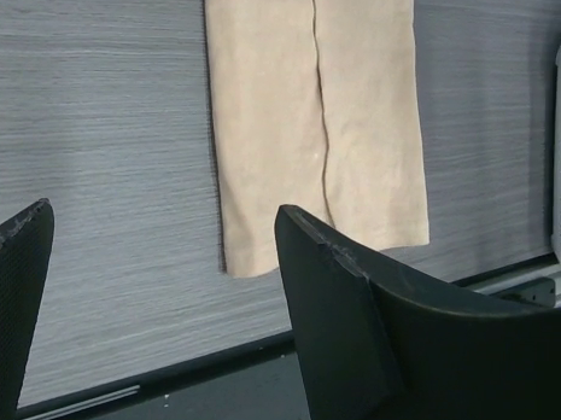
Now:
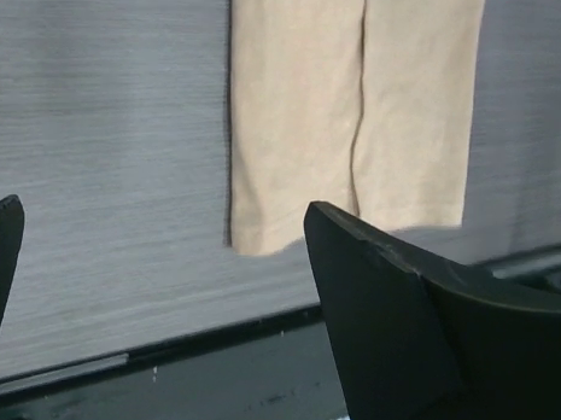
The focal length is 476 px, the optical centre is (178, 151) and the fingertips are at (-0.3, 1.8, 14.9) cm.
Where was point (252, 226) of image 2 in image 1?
[244, 249]
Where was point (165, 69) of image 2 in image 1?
[158, 110]
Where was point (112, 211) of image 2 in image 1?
[119, 238]
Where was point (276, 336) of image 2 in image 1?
[278, 359]
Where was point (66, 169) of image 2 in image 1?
[78, 199]
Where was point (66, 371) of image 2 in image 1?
[83, 403]
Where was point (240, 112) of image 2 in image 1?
[223, 147]
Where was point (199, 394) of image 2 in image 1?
out of view
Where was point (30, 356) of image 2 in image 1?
[50, 383]
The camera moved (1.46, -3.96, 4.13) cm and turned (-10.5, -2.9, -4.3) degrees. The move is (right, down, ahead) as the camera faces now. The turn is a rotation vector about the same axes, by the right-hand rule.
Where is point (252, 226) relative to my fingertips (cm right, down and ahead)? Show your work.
Same point in image 1: (244, 249)
Lens distortion: small
Corrected for the turn = (244, 249) rotated by (10.5, 2.9, 4.3) degrees = (263, 166)
Shift in y = 166 - 226 = -60 px
Pixels from centre = 166 - 151 = 15 px
Depth = (focal length * move down - pixels from centre * move ahead) / shift = (476 * (-3.96) - 15 * 4.13) / (-60) = (-1884.96 - 61.95) / (-60) = -1946.91 / (-60) = 32.4 cm
Right of the camera = (x - centre x) * depth / focal length = (252 - 178) * 32.4 / 476 = 5.0 cm
Down from the camera = (y - centre y) * depth / focal length = (226 - 151) * 32.4 / 476 = 5.1 cm
From the fingertips = (right, down, depth) - fingertips = (5.0, 5.1, 32.4) - (-0.3, 1.8, 14.9) = (5.3, 3.3, 17.5) cm
Between the fingers? no
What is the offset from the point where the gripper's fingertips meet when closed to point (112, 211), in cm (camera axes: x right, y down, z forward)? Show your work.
Same point in image 1: (119, 238)
Lens distortion: small
Corrected for the turn = (119, 238) rotated by (10.5, 2.9, 4.3) degrees = (141, 146)
Shift in y = 146 - 211 = -65 px
Pixels from centre = 146 - 151 = -5 px
Depth = (focal length * move down - pixels from centre * move ahead) / shift = (476 * (-3.96) - (-5) * 4.13) / (-65) = (-1884.96 - (-20.65)) / (-65) = -1864.31 / (-65) = 28.7 cm
Right of the camera = (x - centre x) * depth / focal length = (112 - 178) * 28.7 / 476 = -4.0 cm
Down from the camera = (y - centre y) * depth / focal length = (211 - 151) * 28.7 / 476 = 3.6 cm
From the fingertips = (right, down, depth) - fingertips = (-4.0, 3.6, 28.7) - (-0.3, 1.8, 14.9) = (-3.7, 1.8, 13.8) cm
Between the fingers? no
